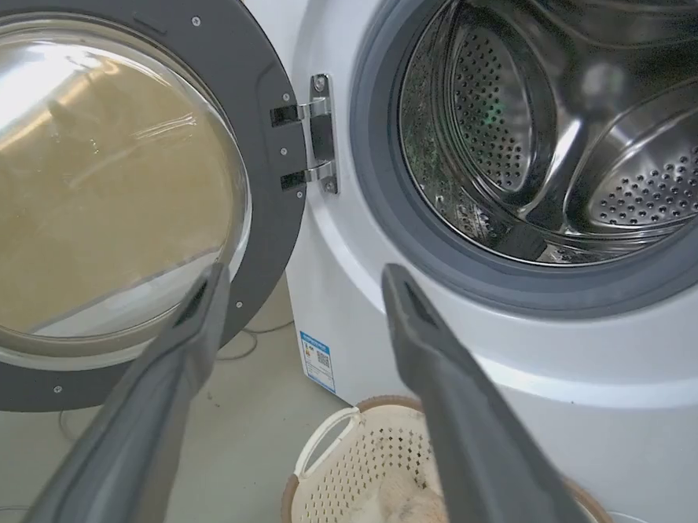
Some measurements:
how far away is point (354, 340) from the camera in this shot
577 mm
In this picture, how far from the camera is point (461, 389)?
76 mm
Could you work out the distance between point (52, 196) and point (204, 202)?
134 mm
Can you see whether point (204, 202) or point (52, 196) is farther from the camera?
Point (204, 202)
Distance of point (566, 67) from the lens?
614 mm
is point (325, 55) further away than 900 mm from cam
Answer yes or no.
No
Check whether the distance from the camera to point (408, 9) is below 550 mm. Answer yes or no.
Yes
